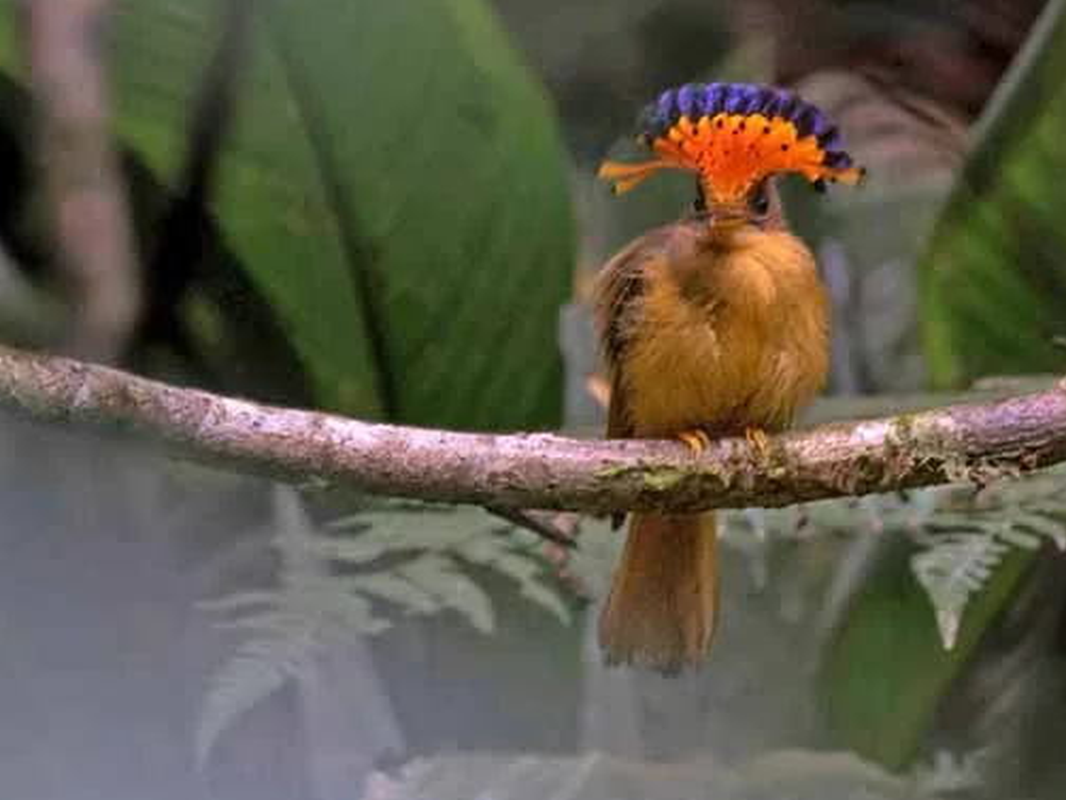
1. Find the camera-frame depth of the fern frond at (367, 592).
It's roughly 91.2cm from the lens.
